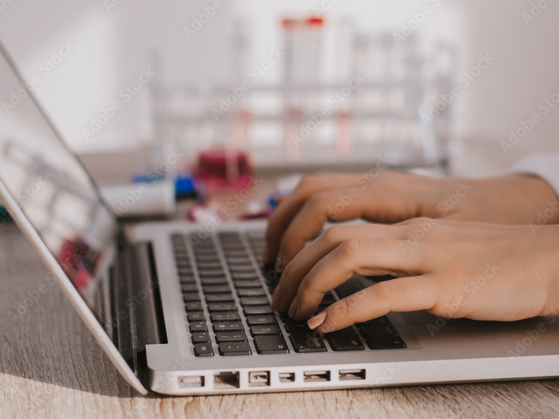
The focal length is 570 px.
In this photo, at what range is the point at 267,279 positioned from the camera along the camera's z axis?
1.73ft

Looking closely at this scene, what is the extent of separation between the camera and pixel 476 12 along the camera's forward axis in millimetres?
2053

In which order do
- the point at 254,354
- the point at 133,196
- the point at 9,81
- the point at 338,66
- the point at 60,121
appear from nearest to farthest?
1. the point at 254,354
2. the point at 9,81
3. the point at 133,196
4. the point at 338,66
5. the point at 60,121

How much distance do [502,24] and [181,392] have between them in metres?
1.82

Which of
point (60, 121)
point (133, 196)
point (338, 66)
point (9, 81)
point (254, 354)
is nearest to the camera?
point (254, 354)

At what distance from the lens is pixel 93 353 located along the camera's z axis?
1.39ft

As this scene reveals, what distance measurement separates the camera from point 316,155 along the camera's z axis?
1.00 metres

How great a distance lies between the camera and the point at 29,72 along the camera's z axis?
2147 millimetres

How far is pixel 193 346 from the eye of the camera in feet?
1.25

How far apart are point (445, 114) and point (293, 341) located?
739 millimetres

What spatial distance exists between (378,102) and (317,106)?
0.52 feet

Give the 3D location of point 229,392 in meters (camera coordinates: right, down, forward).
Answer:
(-0.03, 0.12, 0.36)

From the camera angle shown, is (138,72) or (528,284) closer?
(528,284)

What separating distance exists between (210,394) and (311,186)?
0.97 feet

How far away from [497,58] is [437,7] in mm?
429

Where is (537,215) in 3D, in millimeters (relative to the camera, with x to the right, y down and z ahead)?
(268, 6, 591)

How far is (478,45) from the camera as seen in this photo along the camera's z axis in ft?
6.65

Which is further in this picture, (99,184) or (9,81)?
(99,184)

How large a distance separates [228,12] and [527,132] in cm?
120

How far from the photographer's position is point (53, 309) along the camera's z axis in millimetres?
508

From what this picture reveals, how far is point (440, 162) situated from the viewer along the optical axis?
103cm

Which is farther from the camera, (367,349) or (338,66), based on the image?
(338,66)

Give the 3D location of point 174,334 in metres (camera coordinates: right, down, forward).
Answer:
(-0.07, 0.09, 0.39)
